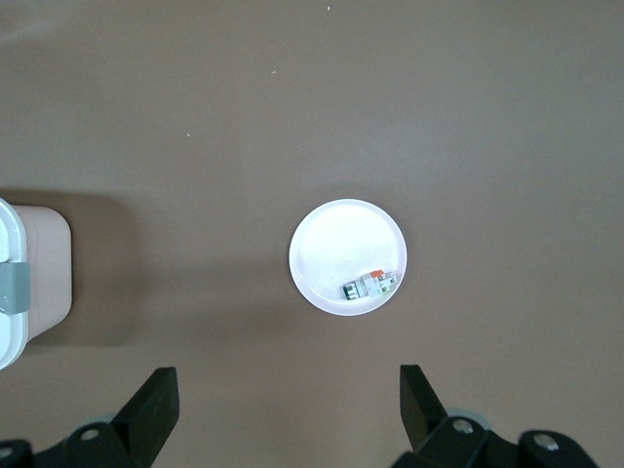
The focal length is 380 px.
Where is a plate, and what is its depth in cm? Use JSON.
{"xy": [347, 239], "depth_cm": 60.4}
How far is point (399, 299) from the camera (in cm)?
61.3
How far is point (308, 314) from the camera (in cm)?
61.9
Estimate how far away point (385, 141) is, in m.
0.593
